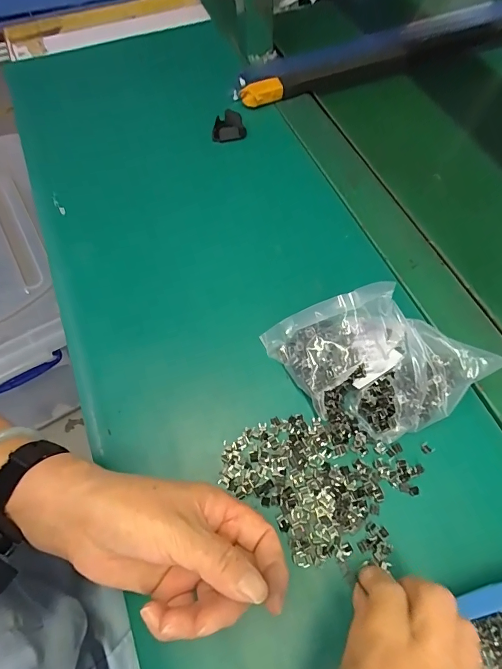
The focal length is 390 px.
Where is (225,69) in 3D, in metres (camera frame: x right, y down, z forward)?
(-0.044, -0.460, 0.682)

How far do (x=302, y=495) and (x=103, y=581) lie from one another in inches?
5.44

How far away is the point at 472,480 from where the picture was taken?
0.951ft

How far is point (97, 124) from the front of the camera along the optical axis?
2.393 feet

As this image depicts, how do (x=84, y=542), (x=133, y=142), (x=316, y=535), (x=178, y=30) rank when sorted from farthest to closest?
1. (x=133, y=142)
2. (x=178, y=30)
3. (x=316, y=535)
4. (x=84, y=542)

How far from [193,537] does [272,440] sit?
106mm

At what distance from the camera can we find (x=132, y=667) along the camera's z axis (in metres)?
0.32

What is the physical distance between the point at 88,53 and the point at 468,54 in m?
0.53

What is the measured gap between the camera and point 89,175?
0.90 m

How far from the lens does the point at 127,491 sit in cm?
22.8

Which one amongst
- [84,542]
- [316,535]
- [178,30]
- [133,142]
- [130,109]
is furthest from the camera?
[133,142]

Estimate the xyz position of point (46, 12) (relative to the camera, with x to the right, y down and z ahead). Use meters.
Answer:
(-0.309, -0.485, 0.593)

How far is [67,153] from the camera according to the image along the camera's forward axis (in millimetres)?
816

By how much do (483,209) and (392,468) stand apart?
0.982ft

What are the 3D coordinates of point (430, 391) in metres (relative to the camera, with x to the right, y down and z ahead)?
(0.138, 0.044, 0.302)

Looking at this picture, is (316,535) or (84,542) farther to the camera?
(316,535)

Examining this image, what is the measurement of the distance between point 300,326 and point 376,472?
0.12 meters

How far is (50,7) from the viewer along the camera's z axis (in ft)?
2.01

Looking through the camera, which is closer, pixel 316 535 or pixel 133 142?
pixel 316 535

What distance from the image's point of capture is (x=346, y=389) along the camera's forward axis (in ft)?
1.02

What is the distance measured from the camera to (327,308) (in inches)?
12.13

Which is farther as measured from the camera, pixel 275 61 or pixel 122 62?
pixel 122 62

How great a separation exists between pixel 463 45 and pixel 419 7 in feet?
1.13
